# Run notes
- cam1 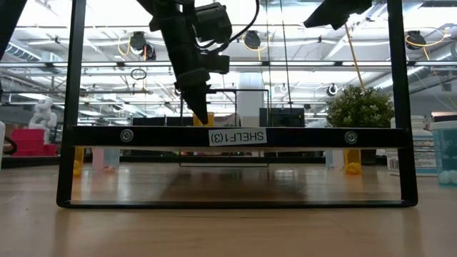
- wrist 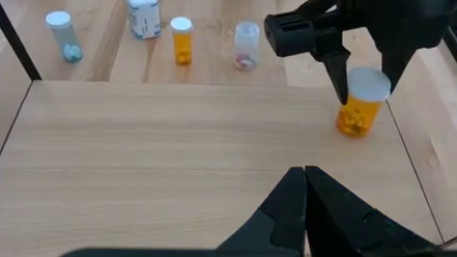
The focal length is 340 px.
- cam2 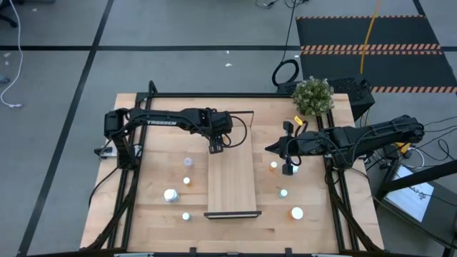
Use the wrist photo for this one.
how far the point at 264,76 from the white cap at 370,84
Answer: 180mm
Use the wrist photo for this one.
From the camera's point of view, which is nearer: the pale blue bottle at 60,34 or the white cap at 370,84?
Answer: the white cap
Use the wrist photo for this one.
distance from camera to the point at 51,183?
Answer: 312mm
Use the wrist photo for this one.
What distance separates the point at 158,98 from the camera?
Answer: 375mm
